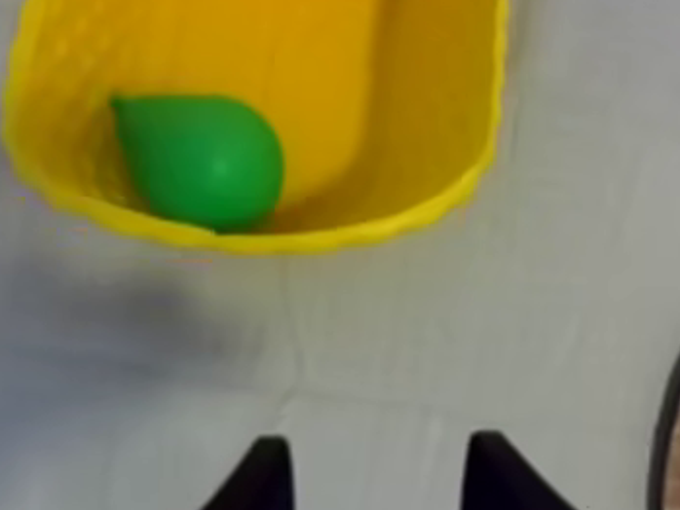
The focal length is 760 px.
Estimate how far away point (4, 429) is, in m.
0.361
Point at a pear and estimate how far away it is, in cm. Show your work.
Position in the image: (203, 160)
Edge pixels: (127, 164), (281, 164)
Apparent size = 281 - 127 = 154 px
Real size ≈ 7.4 cm
Distance = focal length * real size / apparent size = 760 * 7.4 / 154 = 36.5 cm
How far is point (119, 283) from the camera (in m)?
0.369
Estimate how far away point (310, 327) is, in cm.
38.0
